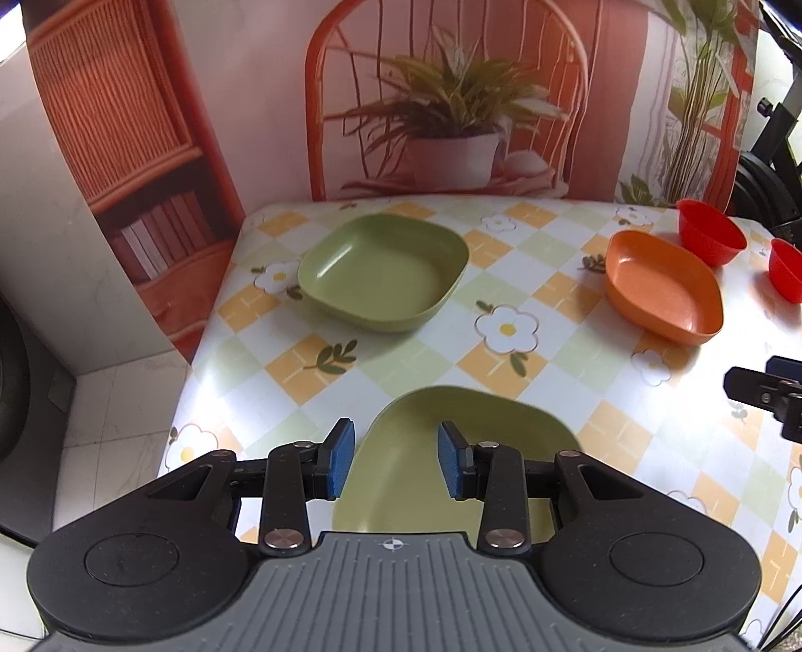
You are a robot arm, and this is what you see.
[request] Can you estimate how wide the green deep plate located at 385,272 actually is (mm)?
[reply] 146 millimeters
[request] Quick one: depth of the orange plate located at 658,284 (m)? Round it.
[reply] 0.35 meters
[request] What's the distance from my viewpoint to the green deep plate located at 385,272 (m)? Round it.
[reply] 0.38 meters
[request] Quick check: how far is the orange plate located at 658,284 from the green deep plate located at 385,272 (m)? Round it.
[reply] 0.31 meters
